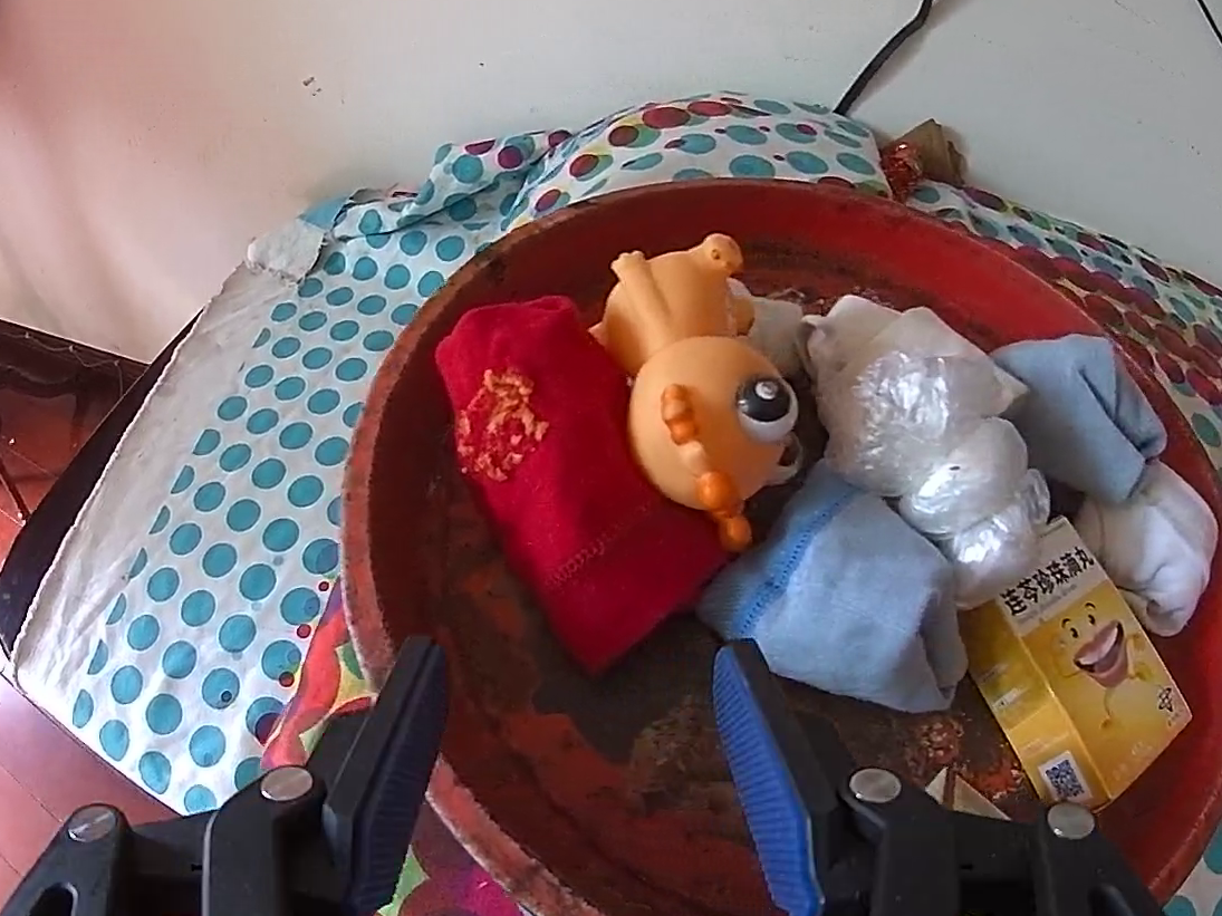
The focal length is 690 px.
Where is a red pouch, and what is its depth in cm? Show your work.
Position in the image: (612, 556)
Edges: (472, 311), (659, 622)
Apparent span = √((659 - 472)² + (622 - 311)²) = 363 px
Real span ≈ 9.8 cm
Depth = focal length · real span / apparent span = 690 · 9.8 / 363 = 18.6 cm
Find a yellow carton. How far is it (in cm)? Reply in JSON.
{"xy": [1077, 686], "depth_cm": 14.9}
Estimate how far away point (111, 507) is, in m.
0.397
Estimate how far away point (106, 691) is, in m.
0.317
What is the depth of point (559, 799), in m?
0.165
